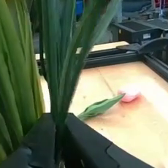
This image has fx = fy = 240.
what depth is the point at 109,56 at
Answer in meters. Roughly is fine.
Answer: 0.67 m, roughly.
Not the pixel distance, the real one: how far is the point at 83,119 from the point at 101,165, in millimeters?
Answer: My estimate is 367 mm.
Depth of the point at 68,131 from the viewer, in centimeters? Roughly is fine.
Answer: The camera is 9 cm from the point at 68,131.
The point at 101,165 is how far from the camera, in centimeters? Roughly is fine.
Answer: 6 cm from the camera.
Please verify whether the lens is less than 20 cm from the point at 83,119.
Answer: no
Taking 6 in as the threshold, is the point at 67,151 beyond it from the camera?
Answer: no
